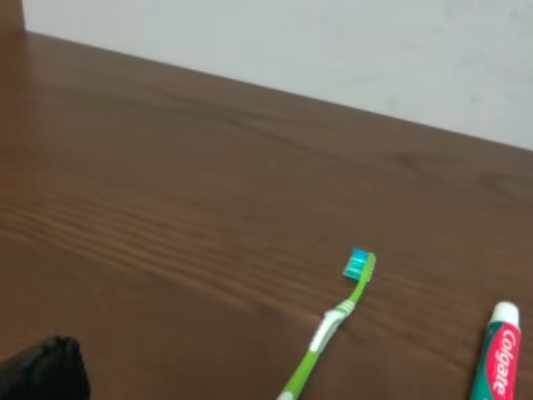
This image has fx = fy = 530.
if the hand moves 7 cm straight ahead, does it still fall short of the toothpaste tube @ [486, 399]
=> yes
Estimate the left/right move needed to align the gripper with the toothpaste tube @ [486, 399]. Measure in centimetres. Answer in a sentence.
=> The arm's lateral step to align the jaws with the toothpaste tube @ [486, 399] is 8.7 cm right.
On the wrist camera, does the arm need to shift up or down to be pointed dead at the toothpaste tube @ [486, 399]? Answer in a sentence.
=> To aim directly at the toothpaste tube @ [486, 399], the end effector must shift, in its own camera frame, down.
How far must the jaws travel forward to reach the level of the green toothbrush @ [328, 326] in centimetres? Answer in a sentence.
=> For the fingertips to be even with the green toothbrush @ [328, 326], the arm must advance 18.0 cm.
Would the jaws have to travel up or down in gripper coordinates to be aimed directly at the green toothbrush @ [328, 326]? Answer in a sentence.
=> In the gripper frame, pointing straight at the green toothbrush @ [328, 326] requires the gripper to move down.
